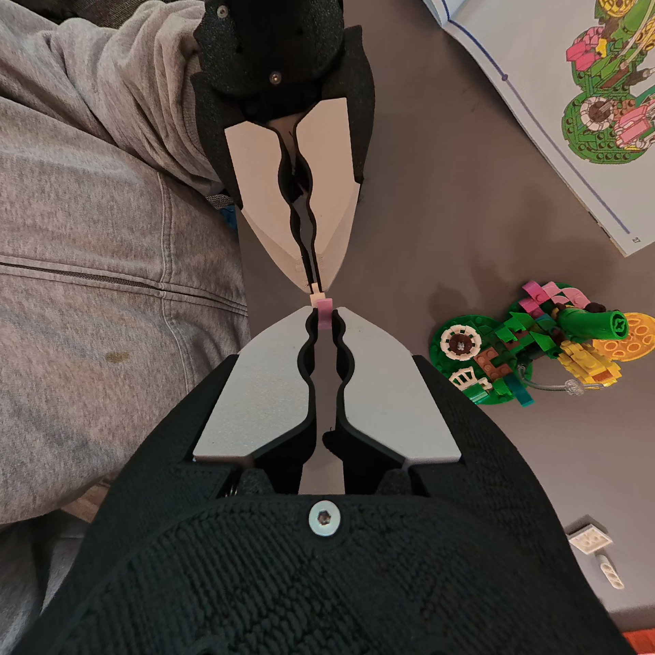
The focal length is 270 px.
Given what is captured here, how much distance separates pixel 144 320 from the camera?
0.794ft

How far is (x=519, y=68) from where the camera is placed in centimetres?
17.0

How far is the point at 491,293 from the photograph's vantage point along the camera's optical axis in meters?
0.212

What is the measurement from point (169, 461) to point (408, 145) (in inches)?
9.62

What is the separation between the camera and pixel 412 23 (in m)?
0.190

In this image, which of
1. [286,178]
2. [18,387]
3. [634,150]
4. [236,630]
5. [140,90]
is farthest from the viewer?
[140,90]

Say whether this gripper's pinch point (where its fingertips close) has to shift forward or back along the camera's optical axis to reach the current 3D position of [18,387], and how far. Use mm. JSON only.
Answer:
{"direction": "forward", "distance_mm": 44}

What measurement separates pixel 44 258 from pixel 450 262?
30.3 centimetres

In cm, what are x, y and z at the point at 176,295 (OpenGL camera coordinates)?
(-14.9, 3.2, -27.2)

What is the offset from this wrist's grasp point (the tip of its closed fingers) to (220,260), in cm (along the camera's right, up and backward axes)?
(-12.4, 7.0, -17.5)

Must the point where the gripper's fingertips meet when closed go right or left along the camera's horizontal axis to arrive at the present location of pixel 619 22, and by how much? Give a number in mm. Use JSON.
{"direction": "right", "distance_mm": 162}

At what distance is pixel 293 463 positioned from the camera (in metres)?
0.073

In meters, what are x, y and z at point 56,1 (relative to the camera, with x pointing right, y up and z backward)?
(-1.232, 1.480, -1.248)

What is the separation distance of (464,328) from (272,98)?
0.188 meters

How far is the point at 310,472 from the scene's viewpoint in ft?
1.084

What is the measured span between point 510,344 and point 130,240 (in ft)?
1.030

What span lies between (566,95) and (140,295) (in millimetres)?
342

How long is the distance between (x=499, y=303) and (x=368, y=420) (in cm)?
19.0

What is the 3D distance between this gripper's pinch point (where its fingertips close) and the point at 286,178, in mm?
73

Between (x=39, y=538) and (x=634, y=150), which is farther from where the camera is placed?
(x=39, y=538)

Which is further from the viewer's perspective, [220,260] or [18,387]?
[220,260]

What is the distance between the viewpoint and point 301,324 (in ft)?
0.365

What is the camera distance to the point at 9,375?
18.6cm

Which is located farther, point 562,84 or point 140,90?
point 140,90

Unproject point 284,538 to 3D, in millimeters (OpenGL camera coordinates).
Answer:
(-7, -36, -47)

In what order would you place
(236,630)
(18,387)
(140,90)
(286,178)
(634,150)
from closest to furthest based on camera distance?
(236,630), (286,178), (634,150), (18,387), (140,90)

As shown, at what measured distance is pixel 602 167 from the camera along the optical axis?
171mm
